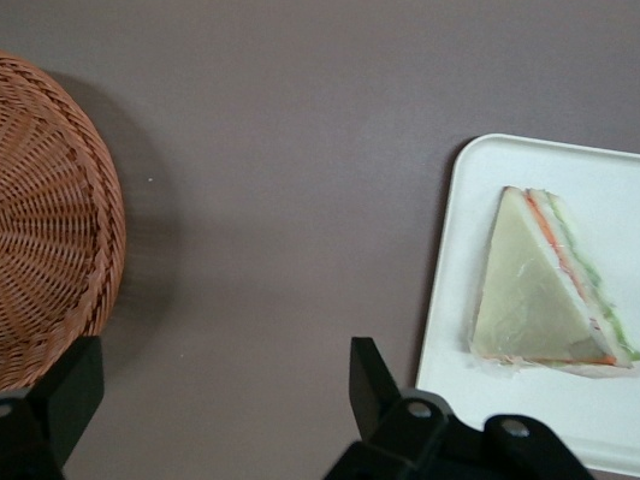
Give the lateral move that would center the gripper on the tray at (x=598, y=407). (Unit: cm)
29.6 cm right or so.
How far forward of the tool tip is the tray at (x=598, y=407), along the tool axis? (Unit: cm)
20.4 cm or so.
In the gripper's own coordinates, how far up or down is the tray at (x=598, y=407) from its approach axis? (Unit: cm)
The gripper should go 16.1 cm down.
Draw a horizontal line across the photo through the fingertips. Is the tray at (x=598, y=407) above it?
No.
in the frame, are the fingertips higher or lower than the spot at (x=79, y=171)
The fingertips are lower in the frame.
